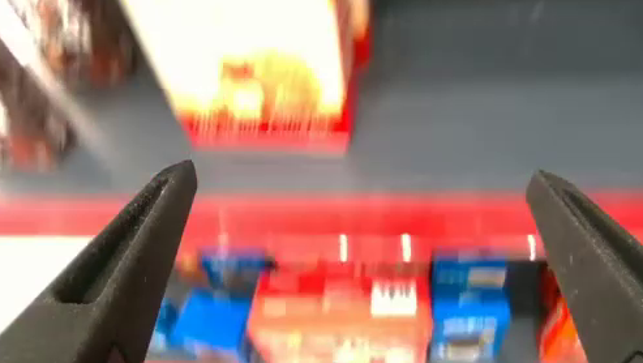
[INFO] estimated depth of the blurred box @ (257, 54) (cm): 31
[INFO] viewer distance to the point at (90, 98) (cm): 44
[INFO] distance from camera to the point at (196, 235) (cm): 32
[INFO] the point at (288, 65) distance to camera (cm): 31
[INFO] range to the point at (437, 55) (cm): 41
[INFO] the point at (493, 140) depth from viewpoint (cm): 33
[INFO] the point at (554, 199) depth value (cm): 11
[INFO] lens-to-point at (97, 55) distance (cm): 45
